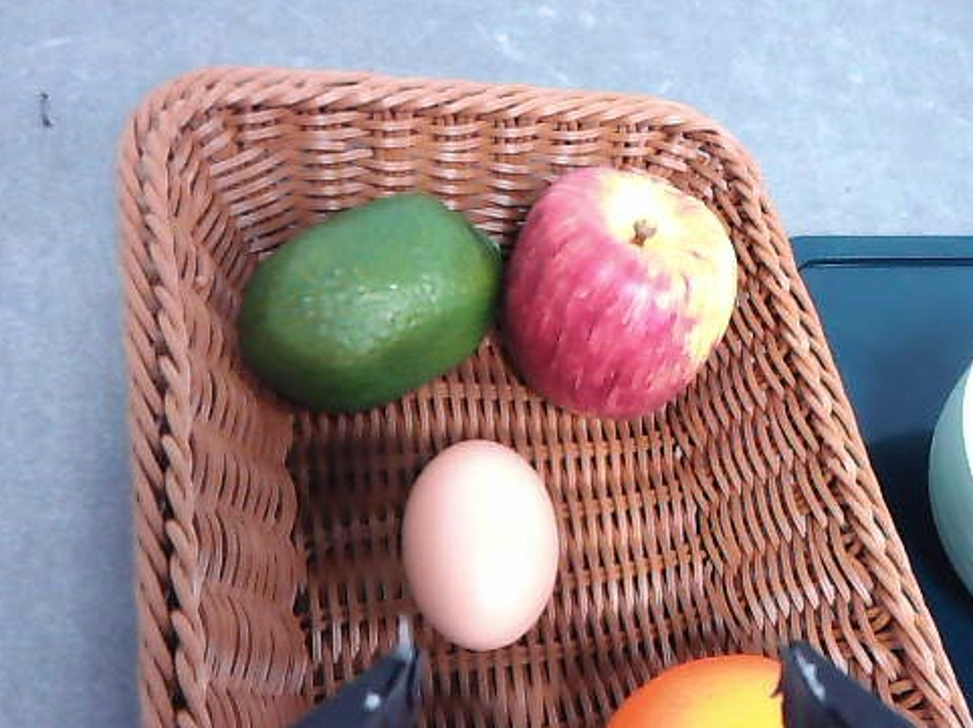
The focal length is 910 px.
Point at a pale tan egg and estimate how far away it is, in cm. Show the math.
Location: (483, 545)
Edges: (480, 440), (480, 650)
Size in pixels = 650 - 440 = 210 px
Physical size ~ 5.9 cm
Depth = focal length * physical size / size in pixels = 910 * 5.9 / 210 = 25.6 cm
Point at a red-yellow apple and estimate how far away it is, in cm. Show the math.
Location: (620, 273)
Edges: (572, 407), (662, 182)
Size in pixels = sqrt((662 - 572)**2 + (407 - 182)**2) = 242 px
Physical size ~ 7.5 cm
Depth = focal length * physical size / size in pixels = 910 * 7.5 / 242 = 28.2 cm
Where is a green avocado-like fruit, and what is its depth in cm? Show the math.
Location: (378, 297)
Edges: (252, 367), (488, 240)
Size in pixels = sqrt((488 - 252)**2 + (367 - 240)**2) = 268 px
Physical size ~ 7.9 cm
Depth = focal length * physical size / size in pixels = 910 * 7.9 / 268 = 26.8 cm
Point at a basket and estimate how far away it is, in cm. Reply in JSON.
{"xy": [729, 529], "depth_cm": 30.1}
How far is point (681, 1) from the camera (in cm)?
45.2
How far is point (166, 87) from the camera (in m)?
0.260
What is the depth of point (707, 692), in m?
0.229
